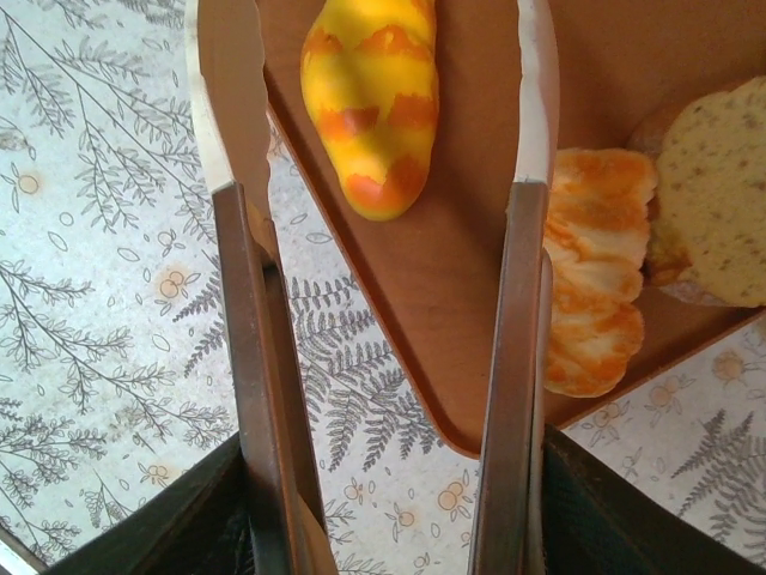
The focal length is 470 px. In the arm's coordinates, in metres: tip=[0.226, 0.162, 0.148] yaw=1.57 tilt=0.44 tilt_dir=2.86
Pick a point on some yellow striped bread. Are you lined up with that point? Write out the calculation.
Yellow striped bread: at (372, 108)
Going straight down, the gripper lands at: (355, 342)
Gap right in the picture ≈ 0.006 m
Gap up in the picture ≈ 0.102 m
Picture right, in the arm's axes = (cos(yaw), sin(yaw)) = (cos(1.57), sin(1.57)) = (0.001, 1.000)
Picture up, in the arm's axes = (-sin(yaw), cos(yaw)) = (-1.000, 0.001)
Move = gap right · picture right + gap up · picture up = 0.006 · (0.001, 1.000) + 0.102 · (-1.000, 0.001) = (-0.102, 0.006) m
Goal = tip + move = (0.226, 0.162) + (-0.102, 0.006) = (0.124, 0.168) m
Length of the move = √((-0.102)² + 0.006²) = 0.102 m
Lined up (within 0.02 m)? 0.102 ≥ 0.02, so no
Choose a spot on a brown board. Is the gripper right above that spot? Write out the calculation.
Brown board: at (467, 336)
Going straight down, the gripper lands at: (355, 342)
Gap right in the picture ≈ 0.057 m
Gap up in the picture ≈ 0.002 m
Picture right, in the arm's axes = (cos(yaw), sin(yaw)) = (cos(1.57), sin(1.57)) = (0.001, 1.000)
Picture up, in the arm's axes = (-sin(yaw), cos(yaw)) = (-1.000, 0.001)
Move = gap right · picture right + gap up · picture up = 0.057 · (0.001, 1.000) + 0.002 · (-1.000, 0.001) = (-0.002, 0.057) m
Goal = tip + move = (0.226, 0.162) + (-0.002, 0.057) = (0.224, 0.219) m
Length of the move = √((-0.002)² + 0.057²) = 0.057 m
Lined up (within 0.02 m)? 0.057 ≥ 0.02, so no
